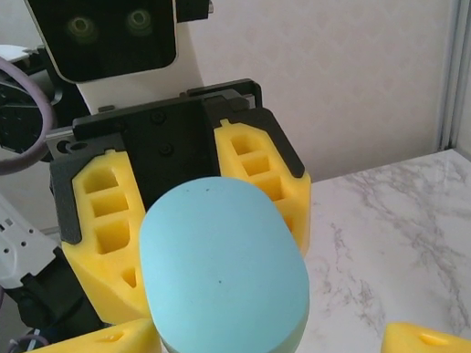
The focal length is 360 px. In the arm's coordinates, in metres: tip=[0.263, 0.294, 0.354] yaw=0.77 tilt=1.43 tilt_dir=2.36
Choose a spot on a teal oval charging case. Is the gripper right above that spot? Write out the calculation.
Teal oval charging case: pixel (227, 285)
Where the gripper would land: (274, 332)
Error right in the picture ≈ -0.009 m
Error up in the picture ≈ 0.001 m
Picture right, in the arm's axes = (cos(yaw), sin(yaw)) = (cos(0.77), sin(0.77)) = (0.718, 0.696)
Picture up, in the arm's axes = (-sin(yaw), cos(yaw)) = (-0.696, 0.718)
Move = error right × picture right + error up × picture up = -0.009 × (0.718, 0.696) + 0.001 × (-0.696, 0.718) = (-0.007, -0.006) m
Goal = tip + move = (0.263, 0.294) + (-0.007, -0.006) = (0.256, 0.288) m
Distance to move = √((-0.007)² + (-0.006)²) = 0.009 m
Lined up (within 0.02 m)? 0.009 < 0.02, so yes
